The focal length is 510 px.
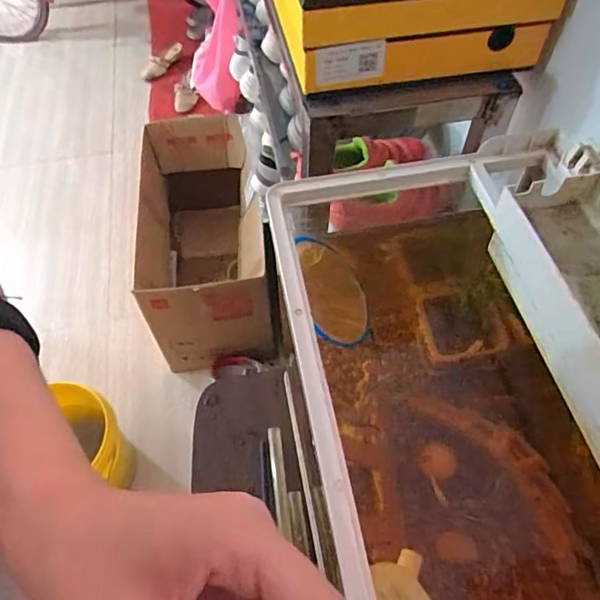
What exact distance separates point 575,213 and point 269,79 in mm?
738

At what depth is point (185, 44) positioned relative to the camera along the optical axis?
90.85 inches

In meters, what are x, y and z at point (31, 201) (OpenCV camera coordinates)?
(-1.078, -0.395, 2.030)

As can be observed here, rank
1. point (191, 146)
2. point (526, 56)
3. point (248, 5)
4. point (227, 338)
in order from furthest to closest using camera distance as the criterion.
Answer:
point (191, 146) > point (227, 338) > point (248, 5) > point (526, 56)

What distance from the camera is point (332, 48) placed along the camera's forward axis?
1.590 ft

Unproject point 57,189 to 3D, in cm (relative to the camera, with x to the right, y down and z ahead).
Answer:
(-95.8, -43.5, 200.2)

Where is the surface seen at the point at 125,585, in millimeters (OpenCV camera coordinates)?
(-54, 88, 156)

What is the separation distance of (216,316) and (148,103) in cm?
140.2

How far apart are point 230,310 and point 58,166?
4.069ft

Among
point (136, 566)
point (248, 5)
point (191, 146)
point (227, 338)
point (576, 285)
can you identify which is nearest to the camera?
point (136, 566)

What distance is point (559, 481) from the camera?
477mm

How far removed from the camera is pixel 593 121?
47.7 centimetres

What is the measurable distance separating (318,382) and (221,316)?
35.15 inches

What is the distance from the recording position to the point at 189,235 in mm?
1636

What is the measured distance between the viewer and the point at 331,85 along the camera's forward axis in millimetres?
522

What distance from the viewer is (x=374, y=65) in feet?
1.653

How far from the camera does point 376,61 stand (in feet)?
1.639

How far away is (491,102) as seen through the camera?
0.532 m

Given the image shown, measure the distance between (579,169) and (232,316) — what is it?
89.7cm

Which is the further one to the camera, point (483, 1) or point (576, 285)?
point (483, 1)

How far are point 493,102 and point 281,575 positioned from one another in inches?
20.48

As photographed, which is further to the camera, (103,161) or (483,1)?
(103,161)

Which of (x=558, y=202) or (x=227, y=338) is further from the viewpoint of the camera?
(x=227, y=338)
